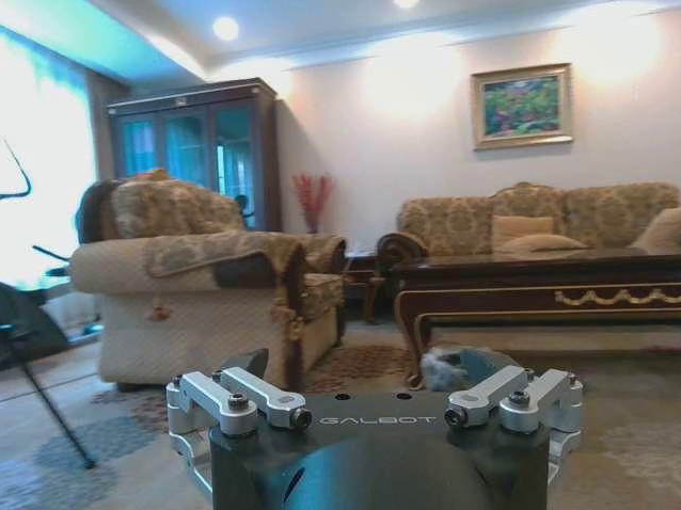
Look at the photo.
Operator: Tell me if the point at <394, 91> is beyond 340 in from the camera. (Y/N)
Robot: N.
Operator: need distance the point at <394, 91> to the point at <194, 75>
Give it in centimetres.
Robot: 194.2 cm.
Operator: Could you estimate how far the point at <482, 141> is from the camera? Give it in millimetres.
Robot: 3647 mm.
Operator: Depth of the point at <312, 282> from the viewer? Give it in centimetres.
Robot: 194.6 cm.
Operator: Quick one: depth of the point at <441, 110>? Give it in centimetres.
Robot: 372.7 cm.
